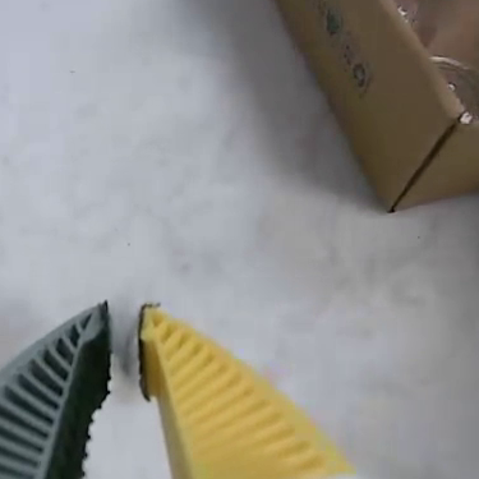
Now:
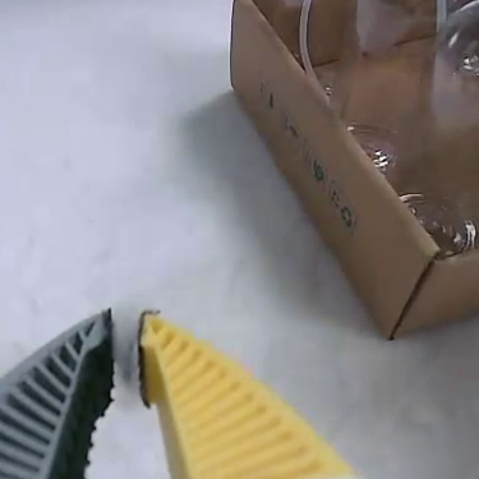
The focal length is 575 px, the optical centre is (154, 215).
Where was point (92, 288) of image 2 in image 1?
[70, 146]
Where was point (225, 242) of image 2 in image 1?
[219, 102]
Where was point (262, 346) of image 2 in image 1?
[252, 216]
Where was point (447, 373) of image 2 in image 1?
[446, 250]
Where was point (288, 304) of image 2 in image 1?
[283, 173]
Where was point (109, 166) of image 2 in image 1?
[91, 10]
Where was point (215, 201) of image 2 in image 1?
[210, 55]
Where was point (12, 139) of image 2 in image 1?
out of view
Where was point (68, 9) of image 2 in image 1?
out of view
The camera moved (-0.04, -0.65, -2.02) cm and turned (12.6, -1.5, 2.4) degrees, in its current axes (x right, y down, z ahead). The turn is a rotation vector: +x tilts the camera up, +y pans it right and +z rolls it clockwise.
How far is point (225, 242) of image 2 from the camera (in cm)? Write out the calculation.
Match in image 1: (219, 102)
Lens distortion: small
Corrected for the turn = (219, 102) rotated by (-12.6, 1.5, -2.4) degrees = (231, 227)
Parallax in y = 227 - 242 = -15 px
Pixels from centre = 227 - 215 = 12 px
Depth = (focal length * move down - pixels from centre * move ahead) / parallax = (575 * (-0.65) - 12 * (-2.02)) / (-15) = (-373.75 - (-24.24)) / (-15) = -349.51 / (-15) = 23.3 cm
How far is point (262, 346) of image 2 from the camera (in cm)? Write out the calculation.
Match in image 1: (252, 216)
Lens distortion: small
Corrected for the turn = (252, 216) rotated by (-12.6, 1.5, -2.4) degrees = (273, 340)
Parallax in x = 273 - 262 = 11 px
Pixels from centre = 273 - 154 = 119 px
Depth = (focal length * move right - pixels from centre * move ahead) / parallax = (575 * (-0.04) - 119 * (-2.02)) / 11 = (-23 - (-240.38)) / 11 = 217.38 / 11 = 19.8 cm
